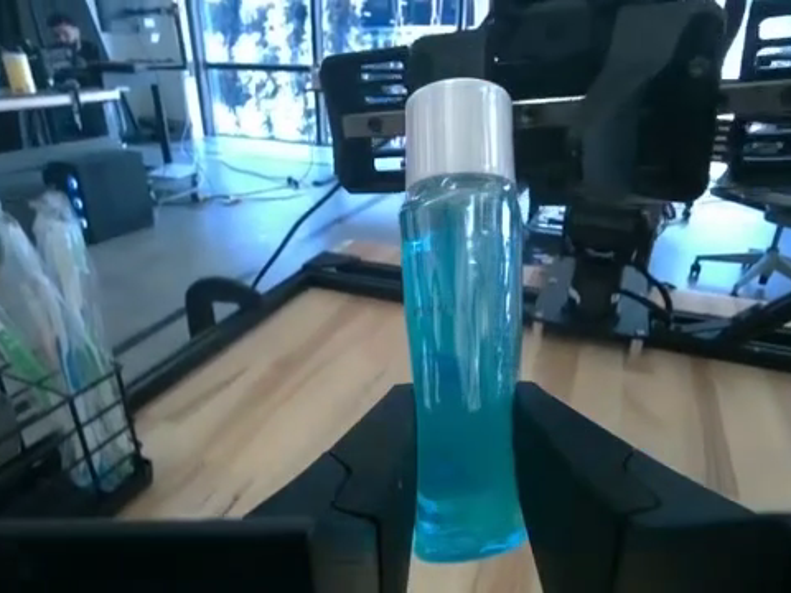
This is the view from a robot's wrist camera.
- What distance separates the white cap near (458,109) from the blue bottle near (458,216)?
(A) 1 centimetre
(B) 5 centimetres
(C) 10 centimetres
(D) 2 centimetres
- (D)
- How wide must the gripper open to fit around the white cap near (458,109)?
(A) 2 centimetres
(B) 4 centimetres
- (A)
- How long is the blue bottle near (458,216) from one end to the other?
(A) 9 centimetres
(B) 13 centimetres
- (A)
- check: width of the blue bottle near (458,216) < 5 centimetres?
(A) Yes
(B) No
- (A)
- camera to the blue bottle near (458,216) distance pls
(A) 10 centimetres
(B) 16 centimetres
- (A)
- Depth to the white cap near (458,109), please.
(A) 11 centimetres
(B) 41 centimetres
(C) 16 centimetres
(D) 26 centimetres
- (A)
